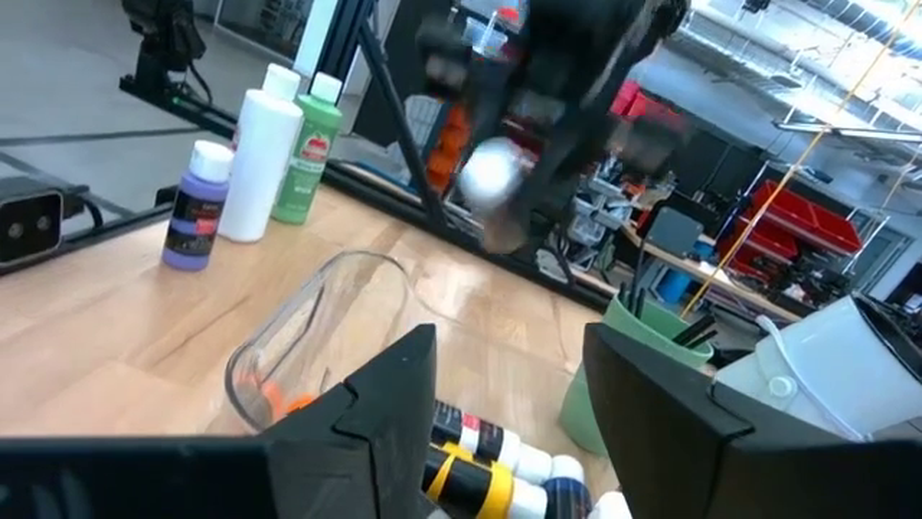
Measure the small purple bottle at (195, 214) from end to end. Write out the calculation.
Actual size ~ 10.1 cm
Opposite edges: (181, 268), (216, 143)
Apparent size = sqrt((216 - 181)**2 + (268 - 143)**2) = 130 px
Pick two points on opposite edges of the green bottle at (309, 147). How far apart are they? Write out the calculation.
Actual size ~ 16.3 cm
Opposite edges: (294, 224), (325, 75)
Apparent size = sqrt((325 - 294)**2 + (224 - 75)**2) = 152 px
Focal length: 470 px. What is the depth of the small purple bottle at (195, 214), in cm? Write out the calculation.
Distance from the camera = focal length * actual size / apparent size = 470 * 10.1 / 130 = 36.5 cm
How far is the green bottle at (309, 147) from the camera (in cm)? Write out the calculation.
Distance from the camera = focal length * actual size / apparent size = 470 * 16.3 / 152 = 50.4 cm
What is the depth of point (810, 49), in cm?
351.1
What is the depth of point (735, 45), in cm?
361.4
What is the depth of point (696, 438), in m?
0.06
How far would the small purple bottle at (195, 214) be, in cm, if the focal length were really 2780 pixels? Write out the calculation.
Distance from the camera = focal length * actual size / apparent size = 2780 * 10.1 / 130 = 216.0 cm
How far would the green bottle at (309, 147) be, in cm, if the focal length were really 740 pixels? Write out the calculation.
Distance from the camera = focal length * actual size / apparent size = 740 * 16.3 / 152 = 79.4 cm
